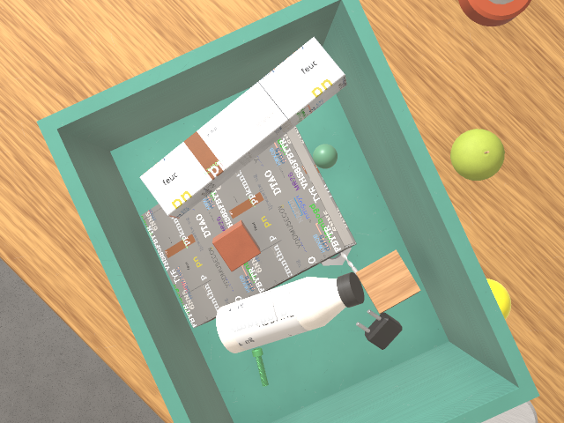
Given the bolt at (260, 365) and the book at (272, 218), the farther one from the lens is the bolt.
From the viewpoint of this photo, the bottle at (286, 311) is 628 mm away.
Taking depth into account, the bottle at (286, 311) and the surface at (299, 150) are 154 mm apart.
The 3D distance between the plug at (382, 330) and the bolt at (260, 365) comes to 150 mm.
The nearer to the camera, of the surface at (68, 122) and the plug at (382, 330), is the surface at (68, 122).
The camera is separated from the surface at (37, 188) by 804 mm.
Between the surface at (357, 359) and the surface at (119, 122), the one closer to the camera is the surface at (119, 122).
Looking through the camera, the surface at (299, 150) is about 658 mm away.
